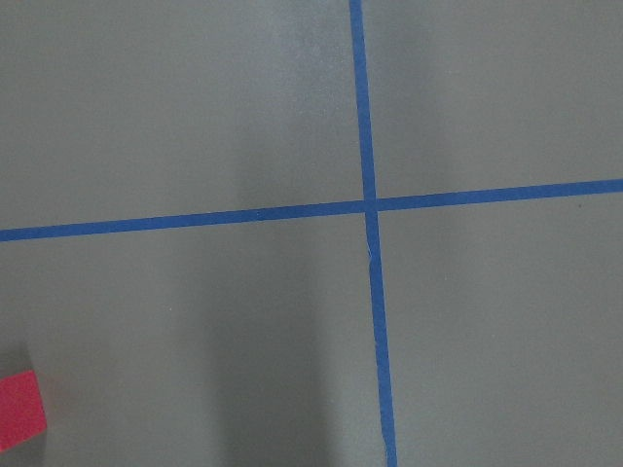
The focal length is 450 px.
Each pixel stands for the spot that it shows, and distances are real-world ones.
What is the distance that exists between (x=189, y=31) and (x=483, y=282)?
0.325 metres

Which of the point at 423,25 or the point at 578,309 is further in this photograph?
the point at 423,25

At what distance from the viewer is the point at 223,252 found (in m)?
0.374

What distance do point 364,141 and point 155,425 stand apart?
0.291 meters

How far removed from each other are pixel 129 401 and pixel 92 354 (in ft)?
0.165

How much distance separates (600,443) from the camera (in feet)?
1.115

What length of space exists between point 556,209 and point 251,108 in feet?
0.853

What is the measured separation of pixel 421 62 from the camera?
0.370 meters

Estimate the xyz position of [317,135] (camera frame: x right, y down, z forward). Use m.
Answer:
(0.005, -0.080, 0.373)

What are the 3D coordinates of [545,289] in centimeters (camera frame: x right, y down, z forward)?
(18.3, 4.5, 35.1)

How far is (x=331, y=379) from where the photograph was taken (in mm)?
360

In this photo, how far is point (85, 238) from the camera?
0.385 meters

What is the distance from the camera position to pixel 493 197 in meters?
0.358

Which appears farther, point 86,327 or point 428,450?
point 86,327

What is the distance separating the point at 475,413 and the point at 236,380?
0.627 ft

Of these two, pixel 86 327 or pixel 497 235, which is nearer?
pixel 497 235

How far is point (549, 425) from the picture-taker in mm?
344

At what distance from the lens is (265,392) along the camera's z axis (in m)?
0.364

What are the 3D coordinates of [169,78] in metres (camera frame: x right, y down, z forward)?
(-0.122, -0.133, 0.388)

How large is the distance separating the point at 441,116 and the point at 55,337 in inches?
14.65

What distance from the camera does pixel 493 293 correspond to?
1.162ft
